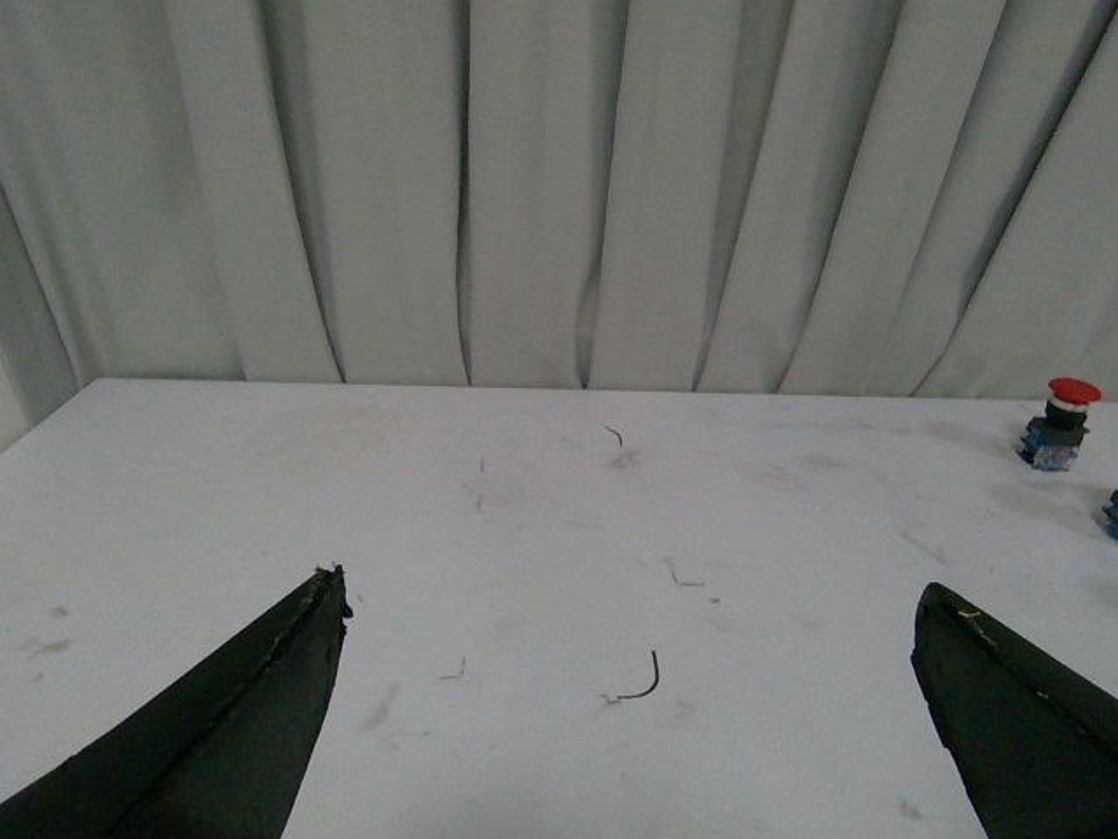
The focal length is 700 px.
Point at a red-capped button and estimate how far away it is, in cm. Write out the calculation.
Pixel: (1073, 392)
Endpoints: (1054, 391), (1099, 391)
Size in the image = 1099 - 1054 = 45 px
Actual size ~ 3.6 cm
Depth = focal length * actual size / size in the image = 700 * 3.6 / 45 = 56.0 cm
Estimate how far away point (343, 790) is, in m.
0.336
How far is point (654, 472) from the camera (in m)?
0.580
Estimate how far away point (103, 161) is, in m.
0.557
